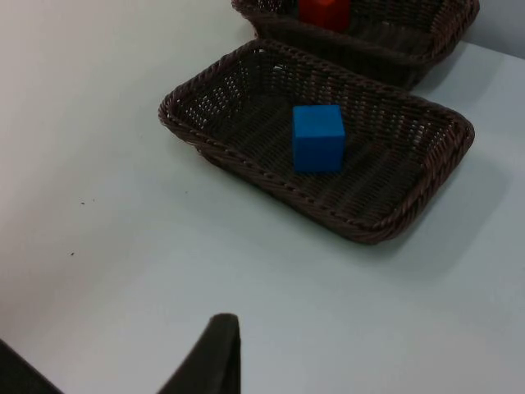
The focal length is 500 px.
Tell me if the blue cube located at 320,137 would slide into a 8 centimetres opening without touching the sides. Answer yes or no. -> yes
